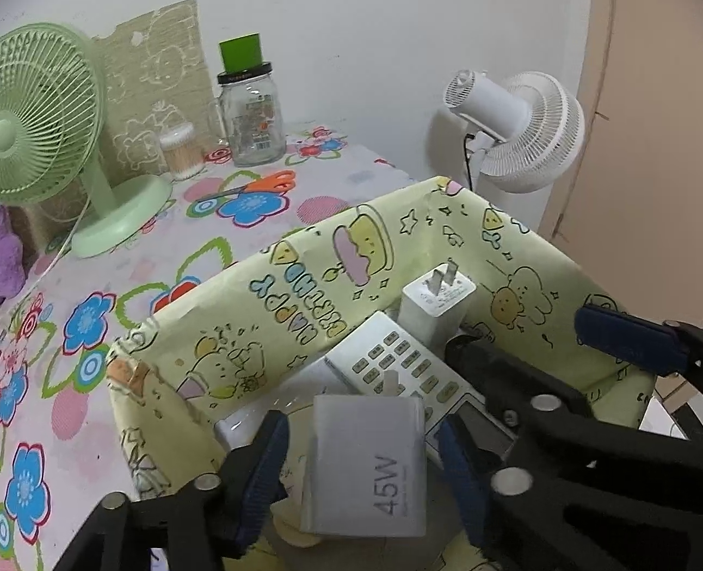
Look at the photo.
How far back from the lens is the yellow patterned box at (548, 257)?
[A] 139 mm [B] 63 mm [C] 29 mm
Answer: A
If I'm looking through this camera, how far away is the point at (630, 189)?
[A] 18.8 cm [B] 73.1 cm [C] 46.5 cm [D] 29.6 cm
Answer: B
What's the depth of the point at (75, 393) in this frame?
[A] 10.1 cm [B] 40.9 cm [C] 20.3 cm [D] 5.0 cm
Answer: C
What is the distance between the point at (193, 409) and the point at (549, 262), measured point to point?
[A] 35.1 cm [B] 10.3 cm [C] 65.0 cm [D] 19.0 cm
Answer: D
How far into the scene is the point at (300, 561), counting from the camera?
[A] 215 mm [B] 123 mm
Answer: B
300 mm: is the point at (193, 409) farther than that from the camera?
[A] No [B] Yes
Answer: A
